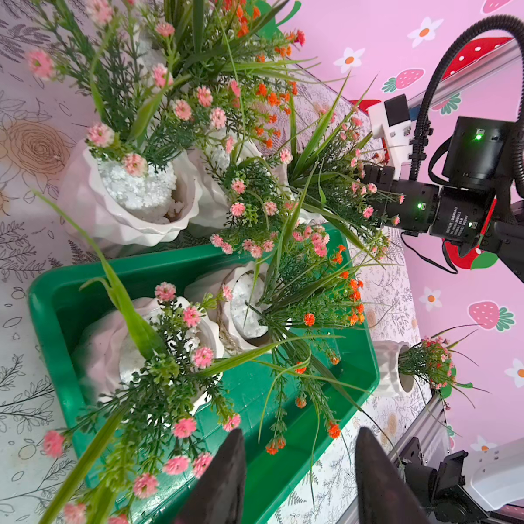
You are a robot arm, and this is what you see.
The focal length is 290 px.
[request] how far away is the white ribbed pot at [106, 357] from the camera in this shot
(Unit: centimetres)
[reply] Around 19.1 cm
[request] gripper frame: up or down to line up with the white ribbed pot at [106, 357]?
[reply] Down
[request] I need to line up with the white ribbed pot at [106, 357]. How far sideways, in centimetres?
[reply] Left 13.0 cm
